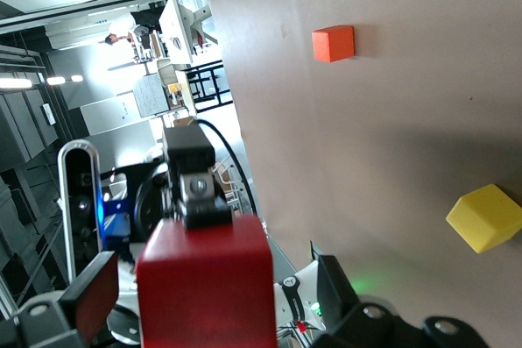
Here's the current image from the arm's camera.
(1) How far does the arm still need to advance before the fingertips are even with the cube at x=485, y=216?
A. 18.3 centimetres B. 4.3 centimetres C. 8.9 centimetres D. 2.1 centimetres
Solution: A.
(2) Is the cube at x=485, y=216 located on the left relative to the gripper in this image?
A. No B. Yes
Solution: A.
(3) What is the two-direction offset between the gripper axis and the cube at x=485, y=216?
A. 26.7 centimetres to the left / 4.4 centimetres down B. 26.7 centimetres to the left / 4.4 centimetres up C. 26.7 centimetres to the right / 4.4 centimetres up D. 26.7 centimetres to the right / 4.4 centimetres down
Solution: D.
